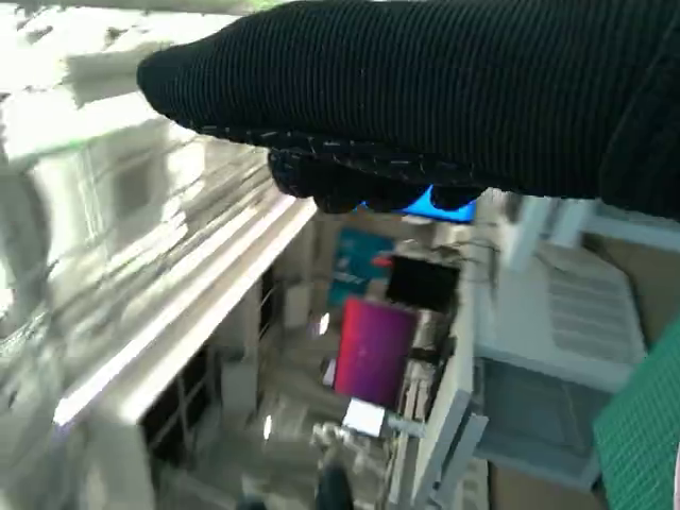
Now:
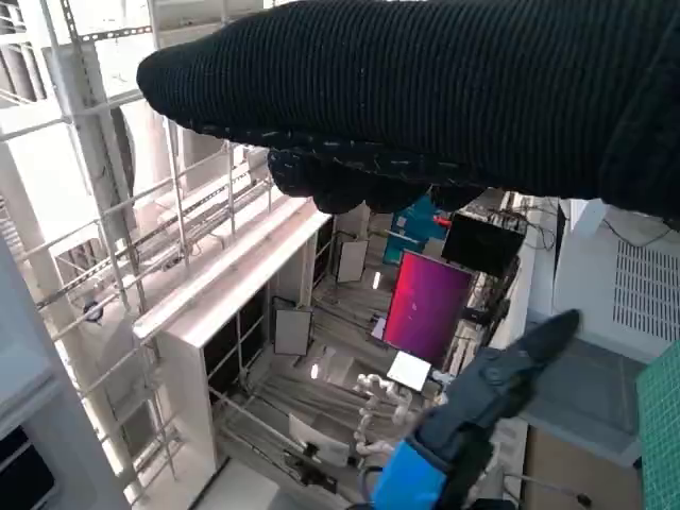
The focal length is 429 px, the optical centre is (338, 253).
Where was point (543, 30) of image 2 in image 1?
on the gripper
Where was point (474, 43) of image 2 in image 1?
on the gripper
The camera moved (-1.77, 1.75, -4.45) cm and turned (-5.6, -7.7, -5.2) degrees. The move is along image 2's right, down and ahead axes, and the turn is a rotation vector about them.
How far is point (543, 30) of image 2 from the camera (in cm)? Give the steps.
In image 1: it moves with the camera, so can't triangulate
Depth ≈ 5.7 cm
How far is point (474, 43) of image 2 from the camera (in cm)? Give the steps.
In image 1: it moves with the camera, so can't triangulate
Depth ≈ 6.0 cm
